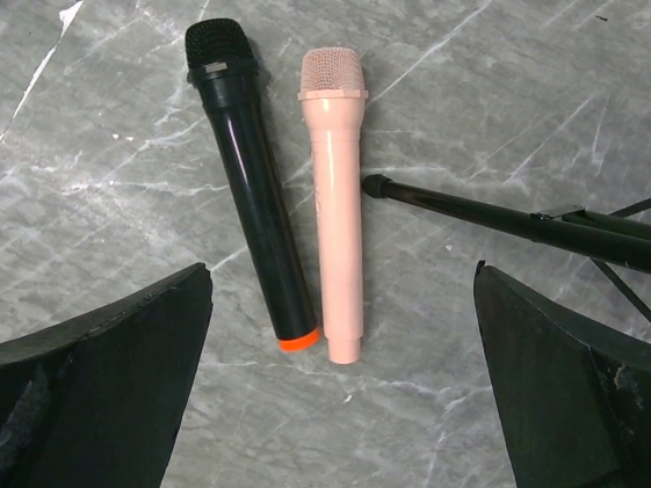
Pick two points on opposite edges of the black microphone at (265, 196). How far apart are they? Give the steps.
Real size: about 24.0 cm
Edge pixels: (205, 21), (315, 341)
Size in pixels = sqrt((315 - 205)^2 + (341 - 21)^2) = 338 px
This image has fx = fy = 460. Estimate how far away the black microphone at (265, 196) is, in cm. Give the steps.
Distance from the camera = focal length * real size / size in pixels = 460 * 24.0 / 338 = 32.7 cm
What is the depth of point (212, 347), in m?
0.37
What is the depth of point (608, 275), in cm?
38.0
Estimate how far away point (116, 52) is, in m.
0.34
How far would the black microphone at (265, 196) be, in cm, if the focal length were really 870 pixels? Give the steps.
Distance from the camera = focal length * real size / size in pixels = 870 * 24.0 / 338 = 61.8 cm
